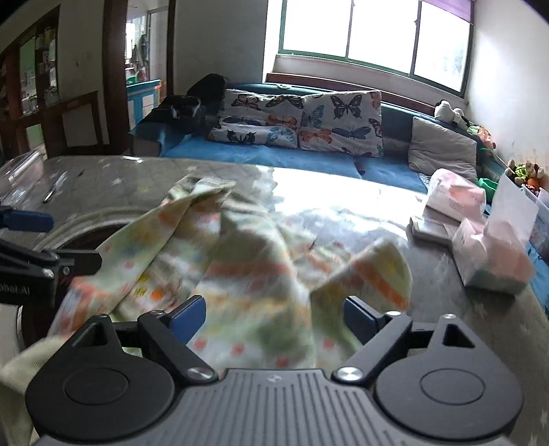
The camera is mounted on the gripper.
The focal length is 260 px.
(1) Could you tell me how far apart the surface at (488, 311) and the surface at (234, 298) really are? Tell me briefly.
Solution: Best guess: 0.31 m.
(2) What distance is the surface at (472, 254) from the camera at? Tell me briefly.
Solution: I'd estimate 0.25 m.
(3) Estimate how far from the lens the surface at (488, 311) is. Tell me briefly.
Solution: Depth: 0.23 m.
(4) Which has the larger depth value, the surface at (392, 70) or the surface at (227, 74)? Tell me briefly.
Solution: The surface at (392, 70).
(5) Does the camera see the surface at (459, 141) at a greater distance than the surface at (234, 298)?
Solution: Yep
